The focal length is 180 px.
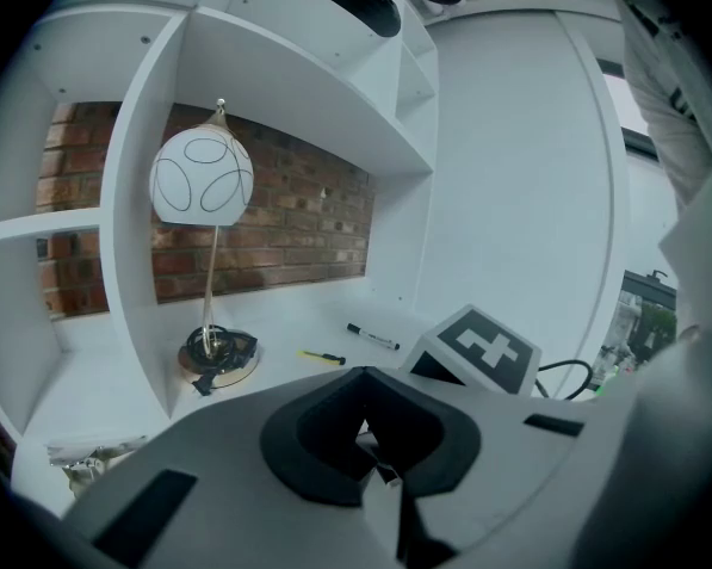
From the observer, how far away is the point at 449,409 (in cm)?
5.6

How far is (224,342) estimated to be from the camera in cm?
26.5

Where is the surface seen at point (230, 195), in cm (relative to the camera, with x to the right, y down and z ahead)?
(-13.6, -9.6, 16.0)

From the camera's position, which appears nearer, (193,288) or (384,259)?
(193,288)

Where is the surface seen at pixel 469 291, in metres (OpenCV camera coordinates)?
(0.363, 0.025, 0.520)

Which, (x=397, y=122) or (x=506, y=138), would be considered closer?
(x=397, y=122)

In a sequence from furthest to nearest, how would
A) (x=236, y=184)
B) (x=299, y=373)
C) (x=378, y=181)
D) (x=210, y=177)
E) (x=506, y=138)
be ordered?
(x=378, y=181)
(x=506, y=138)
(x=299, y=373)
(x=236, y=184)
(x=210, y=177)

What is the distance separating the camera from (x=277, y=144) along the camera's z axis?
41.1 cm

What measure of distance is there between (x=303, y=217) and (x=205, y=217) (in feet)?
1.400

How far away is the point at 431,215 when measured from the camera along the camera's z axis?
1.835ft

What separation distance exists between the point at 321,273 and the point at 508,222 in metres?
0.649

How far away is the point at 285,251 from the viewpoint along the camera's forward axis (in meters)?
0.540

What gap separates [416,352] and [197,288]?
0.517 meters

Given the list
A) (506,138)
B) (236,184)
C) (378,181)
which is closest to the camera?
(236,184)

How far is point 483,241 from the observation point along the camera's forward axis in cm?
47.0

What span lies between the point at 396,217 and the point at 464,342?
2.055 ft

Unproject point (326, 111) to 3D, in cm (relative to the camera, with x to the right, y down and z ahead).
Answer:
(-6.4, -35.6, 27.9)

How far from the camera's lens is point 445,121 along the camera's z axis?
17.83 inches

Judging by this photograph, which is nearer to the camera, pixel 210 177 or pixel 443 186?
pixel 210 177

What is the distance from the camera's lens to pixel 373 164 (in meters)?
0.539

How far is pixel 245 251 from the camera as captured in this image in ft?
1.467

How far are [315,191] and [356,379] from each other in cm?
60.4

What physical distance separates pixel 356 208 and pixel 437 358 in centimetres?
72.7
